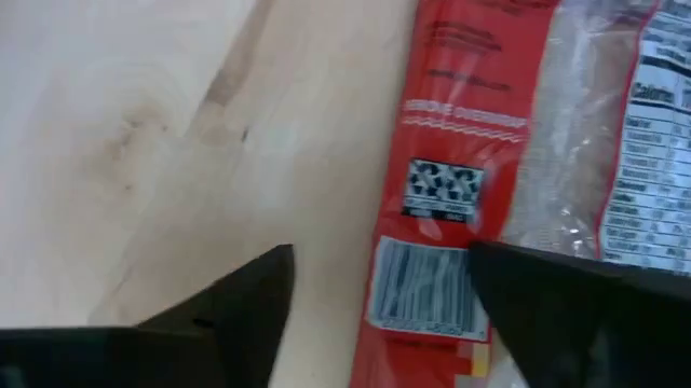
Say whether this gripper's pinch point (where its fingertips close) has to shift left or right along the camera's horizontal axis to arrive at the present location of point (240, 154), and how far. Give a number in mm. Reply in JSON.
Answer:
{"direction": "left", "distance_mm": 47}

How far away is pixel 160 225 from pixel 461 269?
10.0 cm

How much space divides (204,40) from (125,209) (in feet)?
0.210

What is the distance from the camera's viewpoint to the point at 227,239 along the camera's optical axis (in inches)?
4.70

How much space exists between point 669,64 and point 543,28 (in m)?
0.044

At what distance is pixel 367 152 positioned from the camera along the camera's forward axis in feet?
0.394

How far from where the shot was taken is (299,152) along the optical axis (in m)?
0.120

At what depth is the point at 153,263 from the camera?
119mm

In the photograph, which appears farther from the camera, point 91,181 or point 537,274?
point 91,181

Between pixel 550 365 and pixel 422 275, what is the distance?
0.040 m

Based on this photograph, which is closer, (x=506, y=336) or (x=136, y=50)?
(x=506, y=336)

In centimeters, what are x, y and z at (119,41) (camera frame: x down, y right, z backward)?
(-5.4, -7.9, -11.9)

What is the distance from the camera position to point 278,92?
0.393 ft

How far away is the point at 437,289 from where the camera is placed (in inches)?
4.06

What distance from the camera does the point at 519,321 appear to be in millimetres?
80

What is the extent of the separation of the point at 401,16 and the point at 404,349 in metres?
0.109

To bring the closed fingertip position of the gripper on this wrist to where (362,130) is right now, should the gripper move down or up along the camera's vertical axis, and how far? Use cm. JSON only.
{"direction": "up", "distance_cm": 4.2}

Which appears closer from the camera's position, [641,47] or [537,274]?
[537,274]

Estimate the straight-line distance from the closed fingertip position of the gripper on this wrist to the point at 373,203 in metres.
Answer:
0.020

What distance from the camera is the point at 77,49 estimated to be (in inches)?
4.66

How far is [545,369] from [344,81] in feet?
0.325

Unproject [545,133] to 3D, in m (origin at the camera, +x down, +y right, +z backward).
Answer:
(-0.021, 0.065, -0.115)

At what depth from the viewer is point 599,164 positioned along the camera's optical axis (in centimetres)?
11.5

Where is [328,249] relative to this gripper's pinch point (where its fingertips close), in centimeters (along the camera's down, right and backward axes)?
(-0.1, -1.7, -1.0)

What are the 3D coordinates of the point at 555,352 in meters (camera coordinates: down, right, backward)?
(0.030, 0.040, -0.067)
